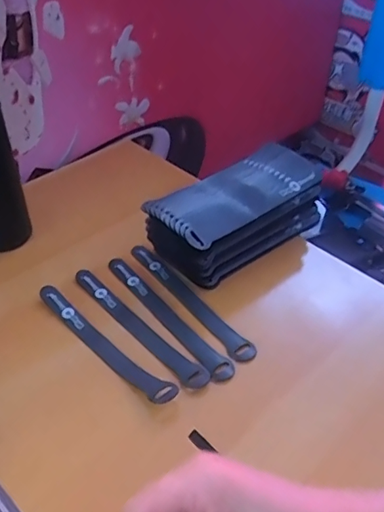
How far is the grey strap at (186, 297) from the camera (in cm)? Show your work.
Edges: (131, 249), (252, 359)
Real size ~ 17.1 cm
Size in the image = sqrt((252 - 131)**2 + (359 - 249)**2) = 164 px
Focal length ~ 500 px
Depth = focal length * real size / size in the image = 500 * 17.1 / 164 = 52.1 cm
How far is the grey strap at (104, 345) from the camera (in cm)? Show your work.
Edges: (39, 293), (171, 399)
Real size ~ 16.2 cm
Size in the image = sqrt((171 - 39)**2 + (399 - 293)**2) = 169 px
Depth = focal length * real size / size in the image = 500 * 16.2 / 169 = 47.9 cm
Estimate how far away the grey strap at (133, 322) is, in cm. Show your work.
Edges: (75, 277), (204, 386)
Real size ~ 16.8 cm
Size in the image = sqrt((204 - 75)**2 + (386 - 277)**2) = 169 px
Depth = focal length * real size / size in the image = 500 * 16.8 / 169 = 49.7 cm
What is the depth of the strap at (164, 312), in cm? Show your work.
Edges: (111, 260), (229, 378)
Real size ~ 17.0 cm
Size in the image = sqrt((229 - 111)**2 + (378 - 260)**2) = 167 px
Depth = focal length * real size / size in the image = 500 * 17.0 / 167 = 50.9 cm
